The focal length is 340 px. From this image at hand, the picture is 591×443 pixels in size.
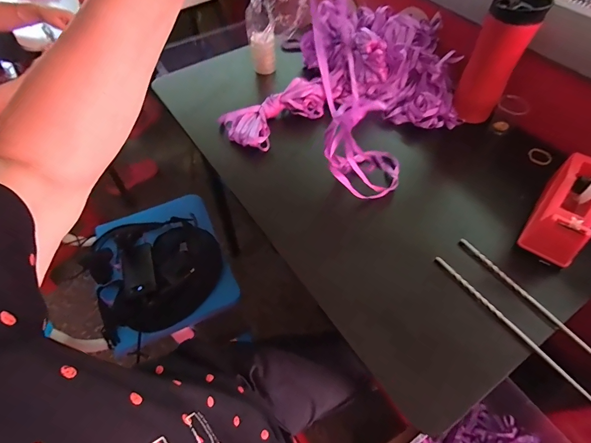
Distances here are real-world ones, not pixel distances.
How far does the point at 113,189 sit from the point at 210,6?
2.903 ft

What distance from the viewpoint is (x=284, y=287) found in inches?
44.69

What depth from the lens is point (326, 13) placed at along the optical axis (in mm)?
720

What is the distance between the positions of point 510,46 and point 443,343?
0.459m

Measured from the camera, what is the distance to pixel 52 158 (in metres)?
0.279

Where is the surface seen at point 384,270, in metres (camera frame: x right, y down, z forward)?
(0.134, 0.074, 0.519)

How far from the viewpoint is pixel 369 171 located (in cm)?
55.0

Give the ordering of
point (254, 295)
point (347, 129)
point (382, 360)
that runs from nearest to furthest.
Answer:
1. point (347, 129)
2. point (382, 360)
3. point (254, 295)

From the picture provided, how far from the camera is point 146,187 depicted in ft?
5.297

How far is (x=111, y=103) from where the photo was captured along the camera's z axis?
28.6 centimetres

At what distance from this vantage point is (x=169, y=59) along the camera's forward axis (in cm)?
120.6

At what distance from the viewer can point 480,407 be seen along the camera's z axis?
2.529 ft

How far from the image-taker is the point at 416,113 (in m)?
0.629

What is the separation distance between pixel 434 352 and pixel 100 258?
78.9cm

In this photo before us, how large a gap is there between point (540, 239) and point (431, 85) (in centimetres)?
35.5

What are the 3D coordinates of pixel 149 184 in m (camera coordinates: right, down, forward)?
(-0.703, -0.175, 1.620)

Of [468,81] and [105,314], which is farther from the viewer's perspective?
[105,314]

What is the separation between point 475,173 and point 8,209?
0.781 metres

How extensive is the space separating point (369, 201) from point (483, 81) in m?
0.282

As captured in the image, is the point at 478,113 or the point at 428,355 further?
the point at 478,113

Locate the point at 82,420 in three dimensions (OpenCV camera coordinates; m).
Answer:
(-0.127, 0.119, 0.198)

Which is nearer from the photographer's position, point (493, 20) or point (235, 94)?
point (493, 20)

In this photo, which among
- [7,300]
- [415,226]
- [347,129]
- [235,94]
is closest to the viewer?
[7,300]
